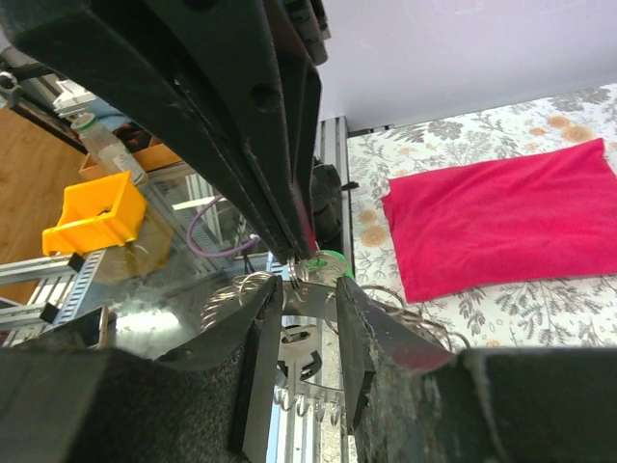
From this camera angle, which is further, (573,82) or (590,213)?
(573,82)

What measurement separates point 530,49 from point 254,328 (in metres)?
0.770

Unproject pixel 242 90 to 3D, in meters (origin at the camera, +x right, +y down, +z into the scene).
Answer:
(-0.019, -0.039, 0.101)

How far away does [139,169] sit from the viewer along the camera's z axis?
0.791 metres

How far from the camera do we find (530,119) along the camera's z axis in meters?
0.624

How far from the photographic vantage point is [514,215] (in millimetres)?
495

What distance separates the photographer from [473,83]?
2.309 ft

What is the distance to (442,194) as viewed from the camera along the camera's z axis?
1.796ft

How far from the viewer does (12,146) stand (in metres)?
1.891

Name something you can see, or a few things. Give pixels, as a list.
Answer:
- keys (330, 258)

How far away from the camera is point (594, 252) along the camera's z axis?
0.432 m

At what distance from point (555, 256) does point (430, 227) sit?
0.150 metres

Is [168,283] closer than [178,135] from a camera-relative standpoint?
No

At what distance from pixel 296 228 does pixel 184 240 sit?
0.564 m

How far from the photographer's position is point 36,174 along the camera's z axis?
6.337 feet

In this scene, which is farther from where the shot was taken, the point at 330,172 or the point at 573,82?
the point at 573,82

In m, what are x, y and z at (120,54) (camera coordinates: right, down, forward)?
(-0.043, -0.041, 0.085)

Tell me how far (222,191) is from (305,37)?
62 millimetres
